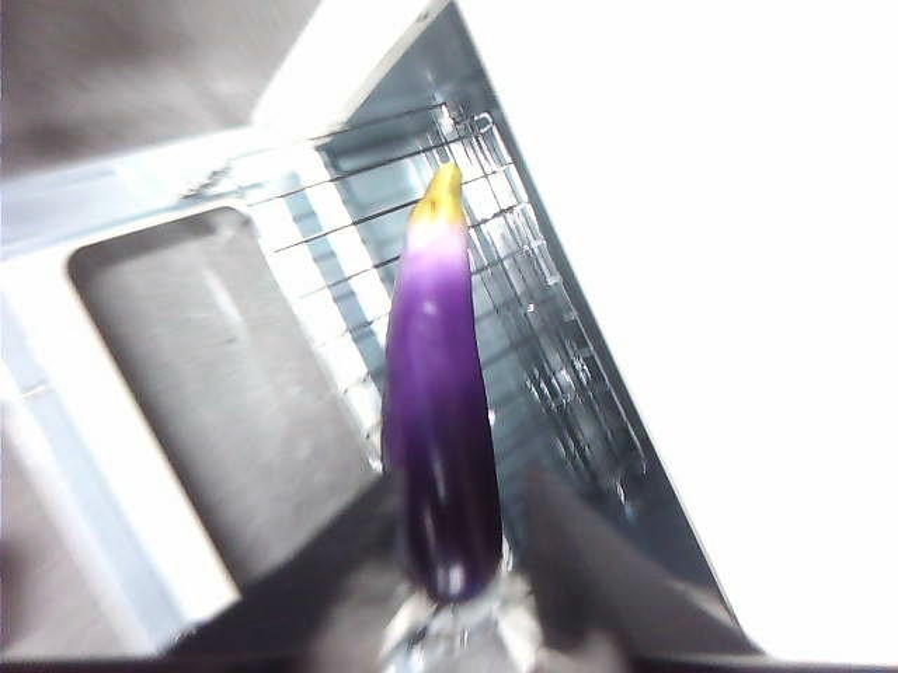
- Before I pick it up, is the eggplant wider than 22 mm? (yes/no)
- Yes.
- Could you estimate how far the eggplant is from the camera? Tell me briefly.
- From the viewpoint of this photo, the eggplant is 242 mm away.
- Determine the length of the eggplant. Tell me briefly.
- Taking its longest dimension, the eggplant measures about 158 mm.
